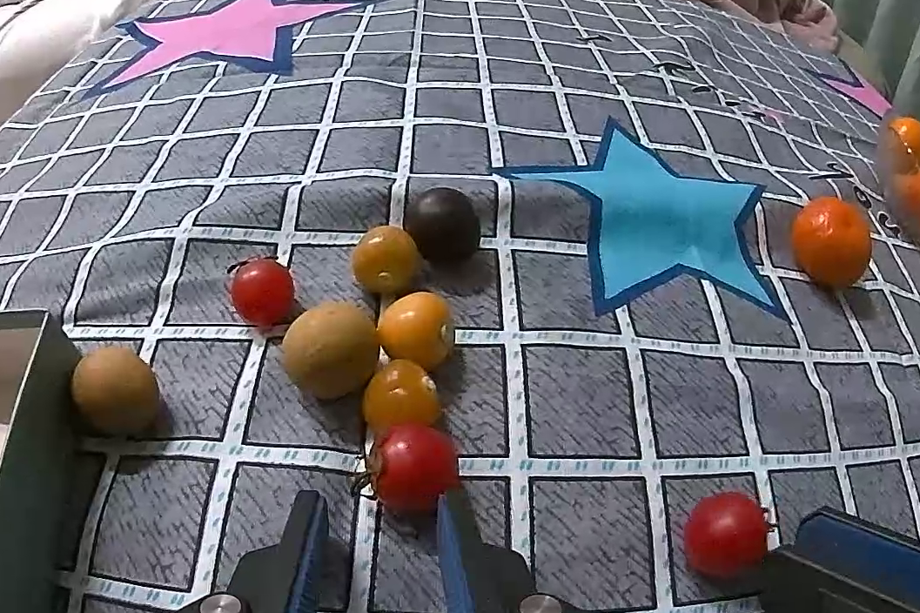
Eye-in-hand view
Q: in the picture, is the orange at (829, 238) down or up relative to the checked cloth at (639, 382)?
A: Up.
Q: Could you work out how the tray at (29, 400) must move to reach the checked cloth at (639, 382), in terms of the camera's left/right, up/down and forward/back?
A: 17.0 cm to the right, 0.4 cm up, 3.3 cm forward.
Q: what move in the camera's directions, left/right, up/down and forward/back, gets the orange at (829, 238) to where the red tomato at (415, 467) is?
A: 17.2 cm to the left, 7.5 cm down, 3.4 cm back.
Q: width of the red tomato at (415, 467) more than 4.2 cm? Write 1 for yes and 0 for no.
A: 0
